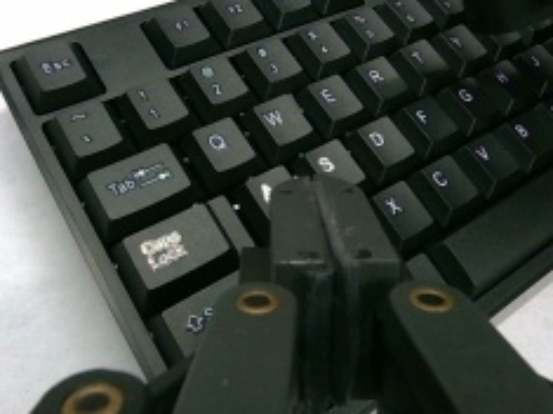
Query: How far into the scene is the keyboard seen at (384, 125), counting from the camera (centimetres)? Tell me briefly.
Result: The keyboard seen at (384, 125) is at a depth of 14.8 cm.
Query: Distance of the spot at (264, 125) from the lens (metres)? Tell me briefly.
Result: The spot at (264, 125) is at a depth of 0.139 m.
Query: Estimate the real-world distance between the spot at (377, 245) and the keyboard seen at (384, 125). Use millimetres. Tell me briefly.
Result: As the crow flies, the spot at (377, 245) to the keyboard seen at (384, 125) is 77 mm.
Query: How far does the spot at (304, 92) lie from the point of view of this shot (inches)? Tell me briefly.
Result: The depth of the spot at (304, 92) is 5.9 in.
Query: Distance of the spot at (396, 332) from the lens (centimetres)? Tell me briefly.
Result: From the lens, the spot at (396, 332) is about 6.6 cm away.
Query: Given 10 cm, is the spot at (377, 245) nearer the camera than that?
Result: Yes
